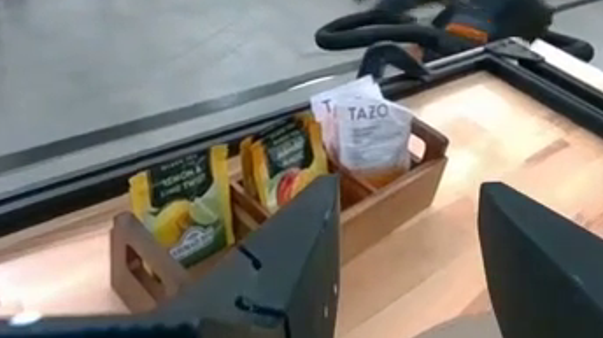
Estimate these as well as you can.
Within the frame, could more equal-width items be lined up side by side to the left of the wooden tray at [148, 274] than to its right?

no

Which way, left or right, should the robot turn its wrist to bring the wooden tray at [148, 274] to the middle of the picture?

left

